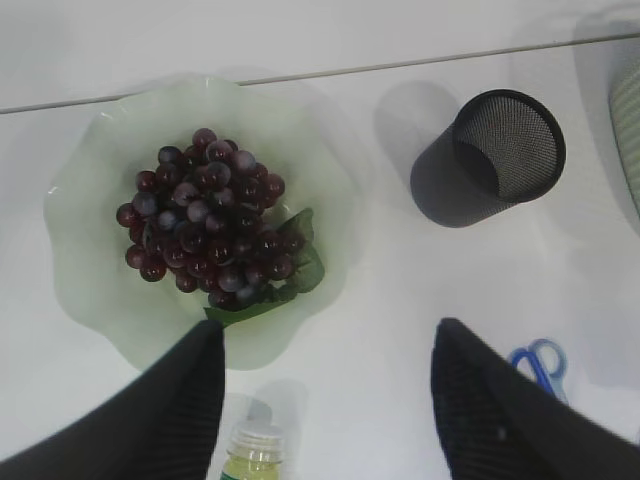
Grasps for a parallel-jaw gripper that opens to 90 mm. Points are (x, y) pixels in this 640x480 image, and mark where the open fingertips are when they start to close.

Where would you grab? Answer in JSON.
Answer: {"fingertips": [[430, 135], [523, 214]]}

